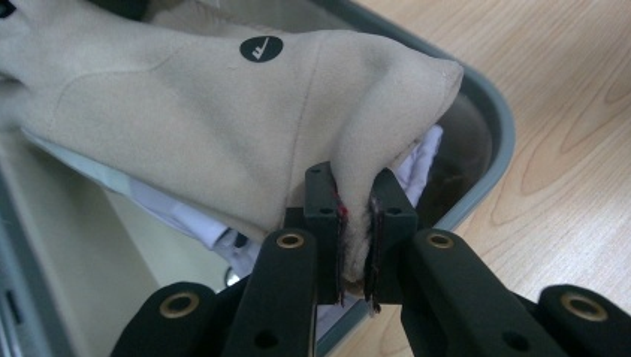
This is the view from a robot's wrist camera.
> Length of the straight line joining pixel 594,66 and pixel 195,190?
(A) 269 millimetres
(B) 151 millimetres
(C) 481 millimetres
A
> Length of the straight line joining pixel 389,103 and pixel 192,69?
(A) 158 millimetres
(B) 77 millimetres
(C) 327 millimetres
B
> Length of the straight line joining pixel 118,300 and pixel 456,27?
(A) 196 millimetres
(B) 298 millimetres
B
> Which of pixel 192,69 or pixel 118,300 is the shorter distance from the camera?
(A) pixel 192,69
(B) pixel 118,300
A
